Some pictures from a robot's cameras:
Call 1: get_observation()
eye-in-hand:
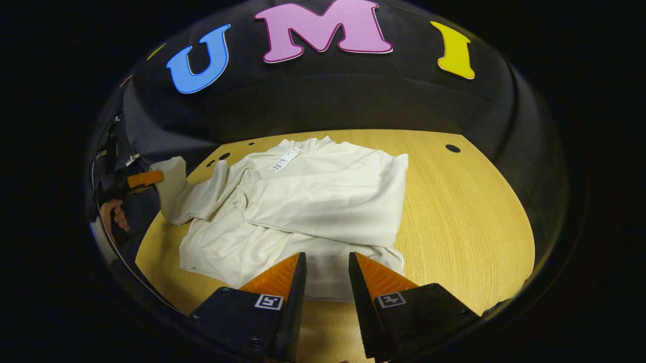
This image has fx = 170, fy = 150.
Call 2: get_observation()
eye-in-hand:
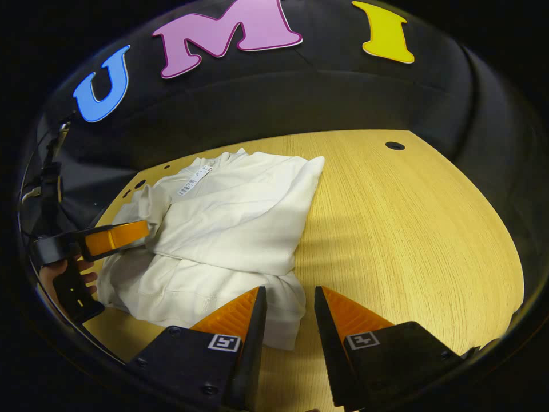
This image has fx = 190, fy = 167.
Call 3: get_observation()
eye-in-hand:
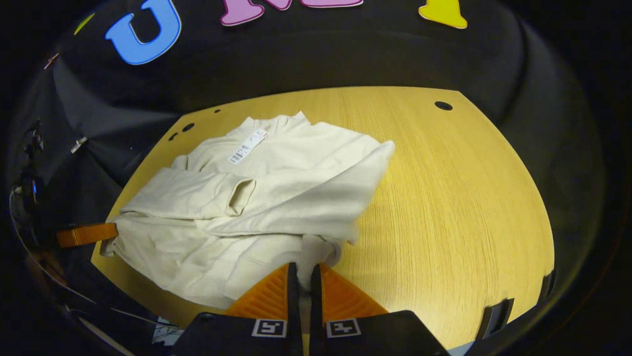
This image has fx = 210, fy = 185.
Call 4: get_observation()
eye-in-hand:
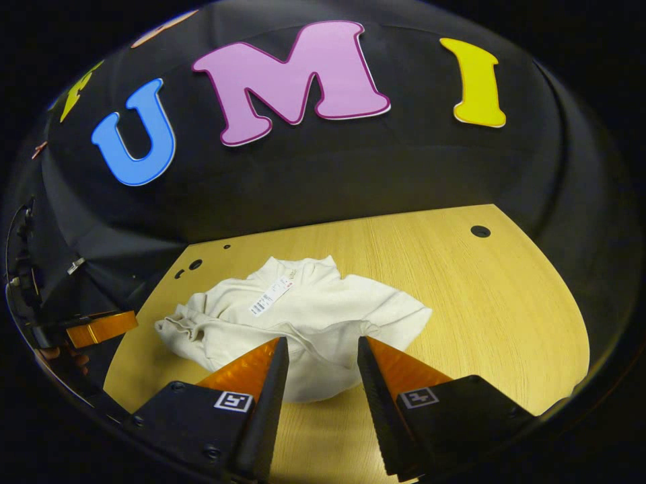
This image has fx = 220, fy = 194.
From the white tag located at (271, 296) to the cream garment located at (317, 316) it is 12.3 centimeters.
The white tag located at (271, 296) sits 43.8 centimeters from the camera.
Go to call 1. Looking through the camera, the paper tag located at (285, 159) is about 46.1 centimeters away.
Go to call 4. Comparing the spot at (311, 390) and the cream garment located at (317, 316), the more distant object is the cream garment located at (317, 316).
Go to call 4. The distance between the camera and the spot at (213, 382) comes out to 7.8 centimeters.
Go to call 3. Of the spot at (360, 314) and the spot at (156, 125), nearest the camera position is the spot at (360, 314).
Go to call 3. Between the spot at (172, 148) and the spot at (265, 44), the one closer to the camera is the spot at (265, 44).
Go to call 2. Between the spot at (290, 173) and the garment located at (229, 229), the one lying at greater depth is the spot at (290, 173).
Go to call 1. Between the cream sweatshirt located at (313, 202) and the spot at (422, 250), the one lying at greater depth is the cream sweatshirt located at (313, 202).
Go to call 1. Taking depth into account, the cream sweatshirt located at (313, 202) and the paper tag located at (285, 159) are 22.9 centimeters apart.
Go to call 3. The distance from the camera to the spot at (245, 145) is 45.8 centimeters.
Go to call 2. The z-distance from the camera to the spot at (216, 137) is 54.1 centimeters.
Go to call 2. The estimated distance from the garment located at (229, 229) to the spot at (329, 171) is 23.9 centimeters.
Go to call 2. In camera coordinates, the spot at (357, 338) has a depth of 5.8 centimeters.
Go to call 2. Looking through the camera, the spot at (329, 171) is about 35.4 centimeters away.
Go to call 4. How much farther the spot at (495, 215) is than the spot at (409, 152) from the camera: 7.6 centimeters.
